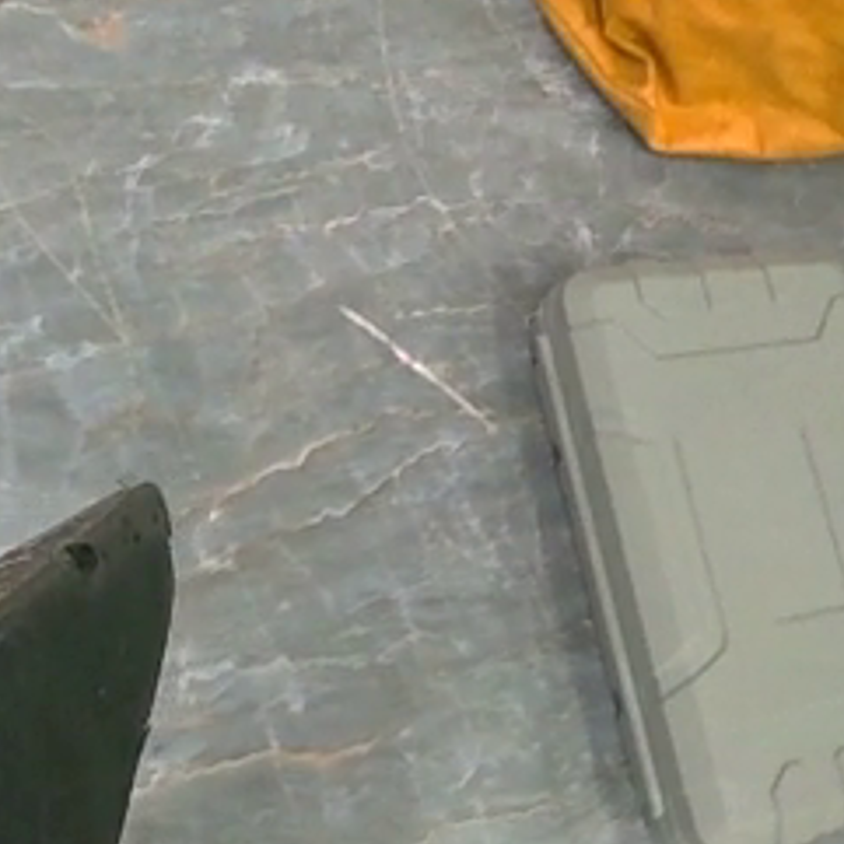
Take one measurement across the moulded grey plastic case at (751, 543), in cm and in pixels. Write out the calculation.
Actual span ≈ 19.3 cm
Endpoints: (684, 263), (820, 831)
Span in the image = sqrt((820 - 684)^2 + (831 - 263)^2) = 584 px
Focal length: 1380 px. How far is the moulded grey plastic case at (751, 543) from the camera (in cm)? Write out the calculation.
Distance from the camera = focal length * actual span / span in the image = 1380 * 19.3 / 584 = 45.6 cm
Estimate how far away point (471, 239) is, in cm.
51.4
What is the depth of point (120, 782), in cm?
13.2
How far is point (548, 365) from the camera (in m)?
0.478
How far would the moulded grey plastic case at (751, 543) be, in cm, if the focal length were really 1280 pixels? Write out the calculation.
Distance from the camera = focal length * actual span / span in the image = 1280 * 19.3 / 584 = 42.3 cm
